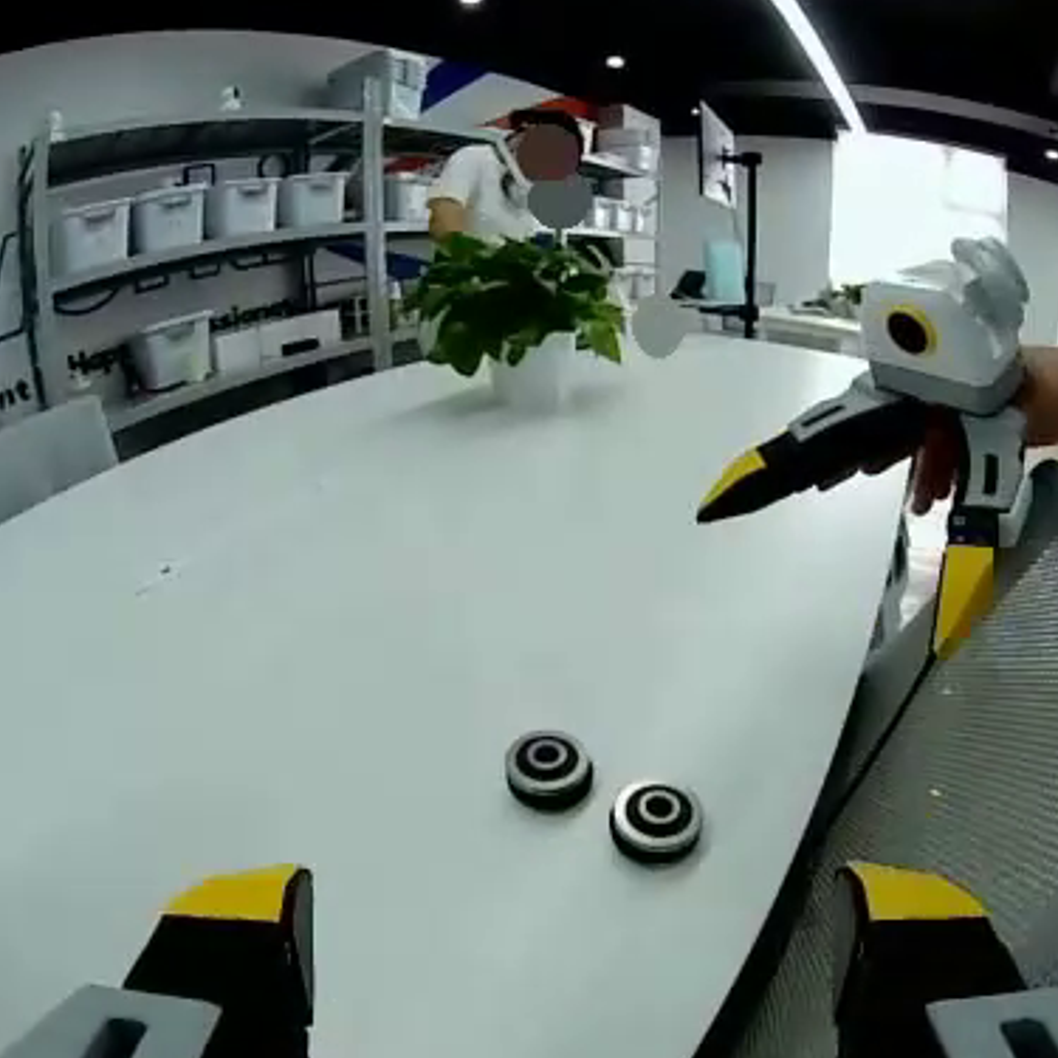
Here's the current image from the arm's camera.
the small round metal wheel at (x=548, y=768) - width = 0.042 m
